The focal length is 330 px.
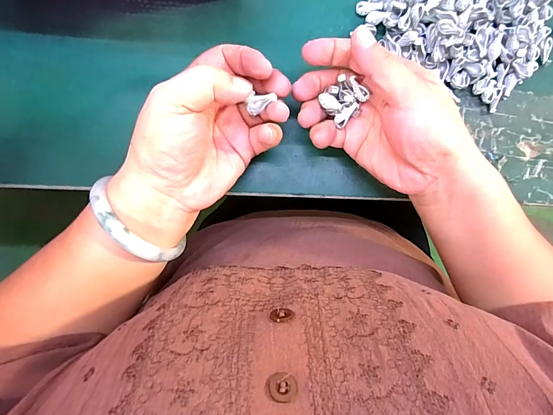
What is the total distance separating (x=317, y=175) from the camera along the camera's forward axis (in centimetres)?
27.1

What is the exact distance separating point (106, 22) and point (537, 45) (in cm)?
34.9

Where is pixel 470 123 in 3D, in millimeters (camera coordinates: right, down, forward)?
(168, -72, 268)

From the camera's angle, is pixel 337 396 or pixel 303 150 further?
pixel 303 150

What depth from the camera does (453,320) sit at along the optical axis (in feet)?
0.563

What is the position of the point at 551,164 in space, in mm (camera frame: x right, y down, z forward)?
(243, -38, 265)

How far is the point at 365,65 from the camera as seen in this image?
197 millimetres

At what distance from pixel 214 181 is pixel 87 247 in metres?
0.085

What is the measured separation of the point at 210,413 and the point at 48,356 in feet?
0.410

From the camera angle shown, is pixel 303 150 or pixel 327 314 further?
pixel 303 150

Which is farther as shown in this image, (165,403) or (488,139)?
(488,139)

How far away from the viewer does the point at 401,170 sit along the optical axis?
0.215m

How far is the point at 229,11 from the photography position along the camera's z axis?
0.275 meters

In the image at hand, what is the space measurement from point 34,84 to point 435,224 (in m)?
0.317

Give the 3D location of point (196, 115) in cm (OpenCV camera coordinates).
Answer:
(-4.3, -5.2, 19.6)

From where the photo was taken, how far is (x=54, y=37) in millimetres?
278

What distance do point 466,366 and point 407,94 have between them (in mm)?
147

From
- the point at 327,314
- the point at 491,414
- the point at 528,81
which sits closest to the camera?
the point at 491,414

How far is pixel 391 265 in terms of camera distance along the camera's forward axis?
271mm

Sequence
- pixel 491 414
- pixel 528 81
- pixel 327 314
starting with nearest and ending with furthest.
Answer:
pixel 491 414 → pixel 327 314 → pixel 528 81

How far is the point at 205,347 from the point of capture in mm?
167

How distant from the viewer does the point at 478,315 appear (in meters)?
0.180

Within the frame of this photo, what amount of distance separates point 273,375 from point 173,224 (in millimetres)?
118
